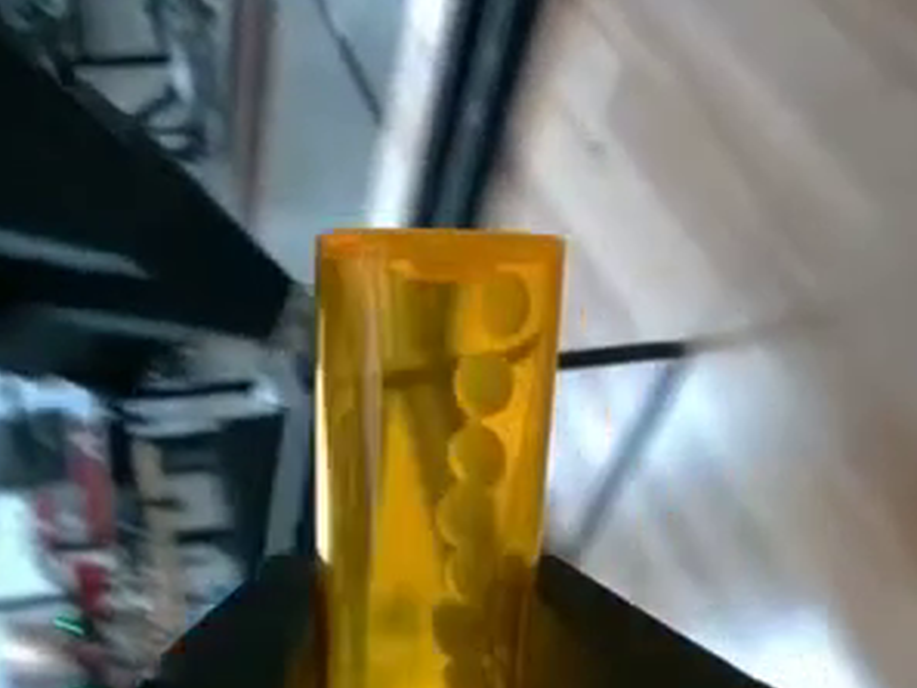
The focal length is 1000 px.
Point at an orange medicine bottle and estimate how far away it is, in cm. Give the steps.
Pixel: (424, 510)
Edges: (323, 573), (536, 577)
Span in the image = sqrt((536 - 323)^2 + (577 - 573)^2) = 213 px
Real span: about 2.1 cm
Distance = focal length * real span / span in the image = 1000 * 2.1 / 213 = 9.9 cm
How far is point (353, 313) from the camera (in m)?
0.10
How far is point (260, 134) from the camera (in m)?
4.52
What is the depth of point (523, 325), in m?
0.09
